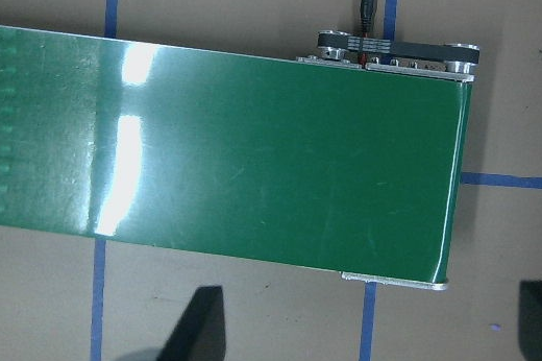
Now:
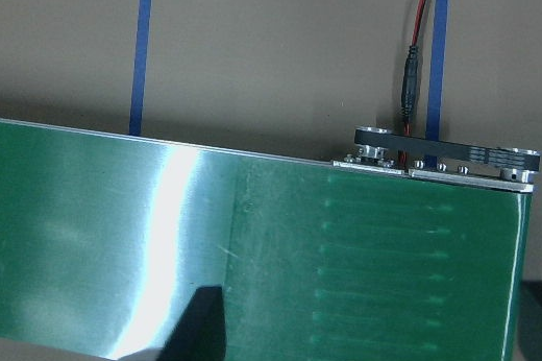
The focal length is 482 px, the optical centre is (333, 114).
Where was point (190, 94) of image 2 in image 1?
[162, 5]
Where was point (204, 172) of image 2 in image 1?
[179, 67]
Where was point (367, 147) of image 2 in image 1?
[329, 49]
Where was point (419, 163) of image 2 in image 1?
[375, 59]
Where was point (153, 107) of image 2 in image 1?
[127, 17]
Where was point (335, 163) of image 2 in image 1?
[299, 59]
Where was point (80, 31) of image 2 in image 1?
out of view
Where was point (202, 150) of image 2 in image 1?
[177, 46]
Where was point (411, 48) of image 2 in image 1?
out of view
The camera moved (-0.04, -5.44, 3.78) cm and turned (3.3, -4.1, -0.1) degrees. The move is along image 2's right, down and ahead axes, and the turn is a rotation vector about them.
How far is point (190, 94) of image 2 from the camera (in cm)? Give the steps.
Same point in image 1: (162, 5)
Lens distortion: small
Without the rotation = (162, 5) rotated by (-3.3, 4.1, 0.1) degrees = (202, 36)
Disparity in y = 36 - 94 = -58 px
Pixels from centre = 36 - 114 = -78 px
Depth = (focal length × move down - pixels from centre × move ahead) / disparity = (482 × (-5.44) - (-78) × 3.78) / (-58) = (-2622.08 - (-294.84)) / (-58) = -2327.24 / (-58) = 40.1 cm
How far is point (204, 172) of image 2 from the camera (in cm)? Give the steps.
Same point in image 1: (179, 67)
Lens distortion: small
Without the rotation = (179, 67) rotated by (-3.3, 4.1, 0.1) degrees = (217, 95)
Disparity in y = 95 - 172 = -77 px
Pixels from centre = 95 - 114 = -19 px
Depth = (focal length × move down - pixels from centre × move ahead) / disparity = (482 × (-5.44) - (-19) × 3.78) / (-77) = (-2622.08 - (-71.82)) / (-77) = -2550.26 / (-77) = 33.1 cm
